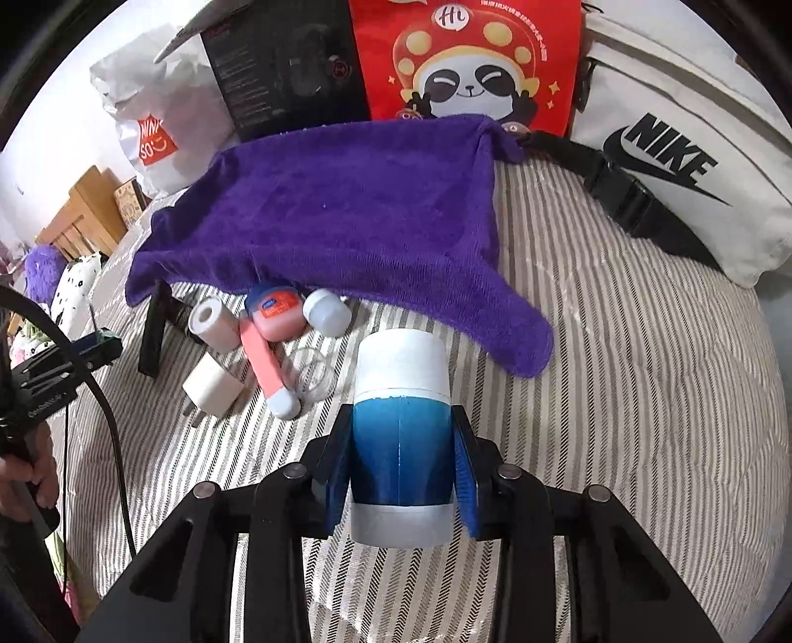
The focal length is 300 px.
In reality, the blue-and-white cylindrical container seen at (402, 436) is 3.4 cm wide.
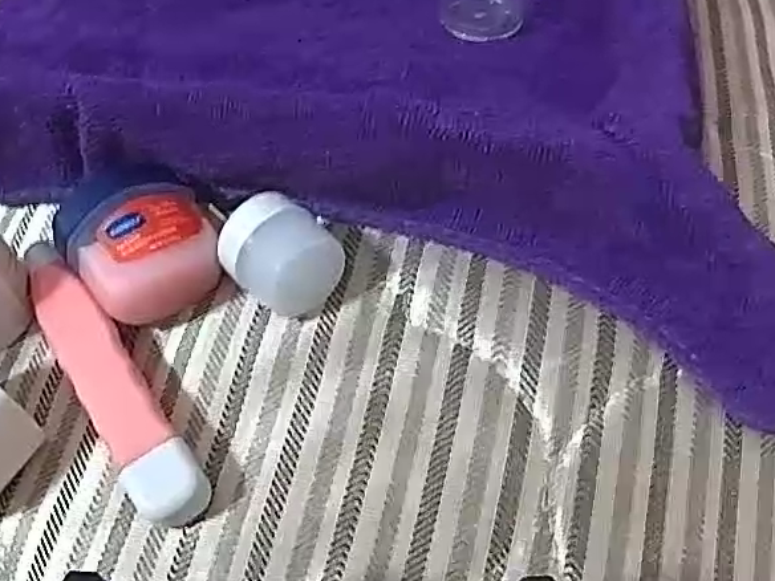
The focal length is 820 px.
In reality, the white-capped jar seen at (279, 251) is 2.9 cm wide.
